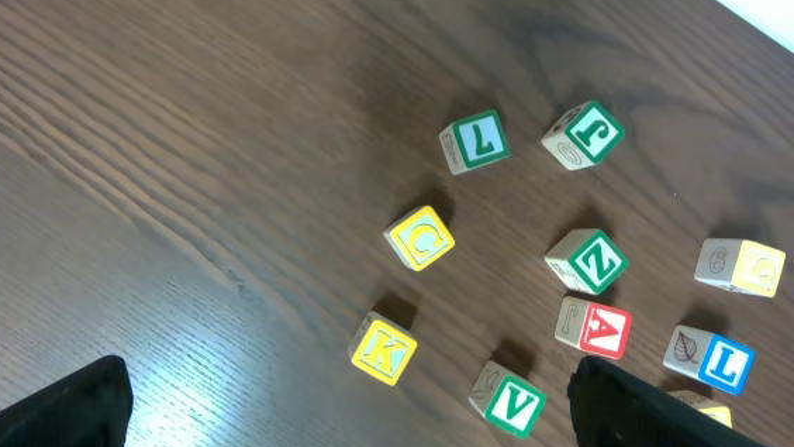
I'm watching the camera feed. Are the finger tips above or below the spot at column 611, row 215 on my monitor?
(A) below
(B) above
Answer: (A)
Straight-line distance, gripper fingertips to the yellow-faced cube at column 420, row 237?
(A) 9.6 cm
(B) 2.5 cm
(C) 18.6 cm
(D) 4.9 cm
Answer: (C)
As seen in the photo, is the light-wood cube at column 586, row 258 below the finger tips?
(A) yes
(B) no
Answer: (B)
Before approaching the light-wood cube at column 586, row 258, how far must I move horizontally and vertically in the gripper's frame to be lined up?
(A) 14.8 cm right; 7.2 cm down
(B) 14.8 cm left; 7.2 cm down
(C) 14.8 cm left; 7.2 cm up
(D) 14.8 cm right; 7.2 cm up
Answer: (A)
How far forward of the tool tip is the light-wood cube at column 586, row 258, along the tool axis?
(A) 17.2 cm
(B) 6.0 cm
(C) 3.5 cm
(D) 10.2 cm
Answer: (A)
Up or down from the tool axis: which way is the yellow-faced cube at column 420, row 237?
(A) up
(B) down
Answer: (B)
